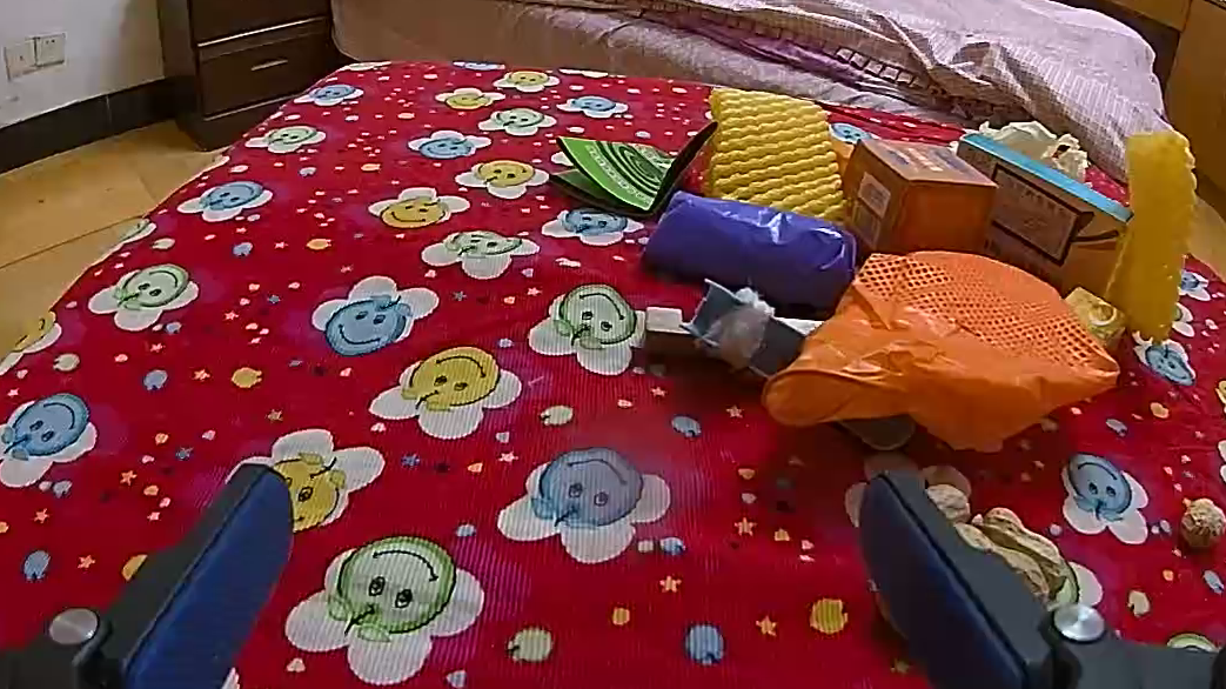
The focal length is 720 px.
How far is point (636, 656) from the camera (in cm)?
13.5
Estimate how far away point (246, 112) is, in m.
1.69
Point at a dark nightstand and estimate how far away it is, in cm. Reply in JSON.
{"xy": [246, 35], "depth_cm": 159.6}
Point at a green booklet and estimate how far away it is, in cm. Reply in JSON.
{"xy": [631, 179], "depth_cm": 32.2}
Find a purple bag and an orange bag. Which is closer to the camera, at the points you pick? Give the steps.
Purple bag: pixel (795, 259), depth ≈ 24.0 cm
Orange bag: pixel (964, 343), depth ≈ 18.9 cm
Comparison: 18.9 < 24.0
Answer: orange bag
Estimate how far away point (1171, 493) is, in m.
0.17
